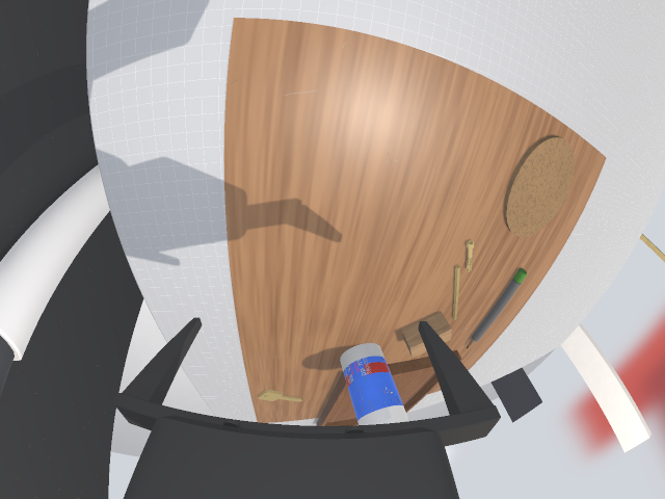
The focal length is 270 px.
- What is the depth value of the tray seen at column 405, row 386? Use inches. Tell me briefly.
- 13.7 in, roughly.
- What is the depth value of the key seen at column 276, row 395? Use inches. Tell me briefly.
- 10.8 in, roughly.
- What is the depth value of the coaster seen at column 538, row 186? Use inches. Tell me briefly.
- 6.7 in, roughly.
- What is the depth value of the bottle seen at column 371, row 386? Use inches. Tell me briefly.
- 8.3 in, roughly.
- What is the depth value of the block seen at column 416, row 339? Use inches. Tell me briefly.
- 9.2 in, roughly.
